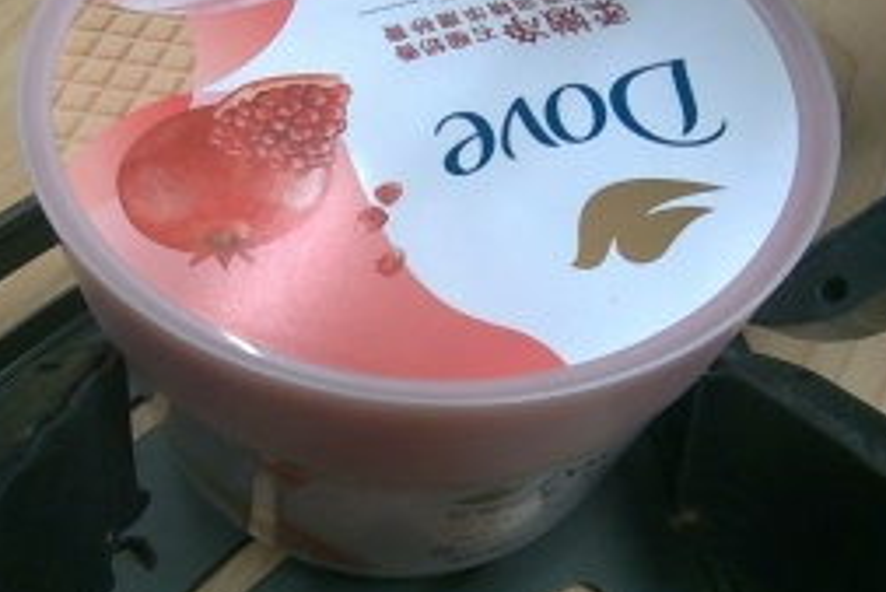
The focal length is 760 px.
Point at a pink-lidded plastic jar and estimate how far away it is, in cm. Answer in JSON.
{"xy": [435, 173], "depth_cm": 7.3}
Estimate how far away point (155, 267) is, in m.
0.069
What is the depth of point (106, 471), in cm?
8.8
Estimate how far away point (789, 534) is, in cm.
7.3
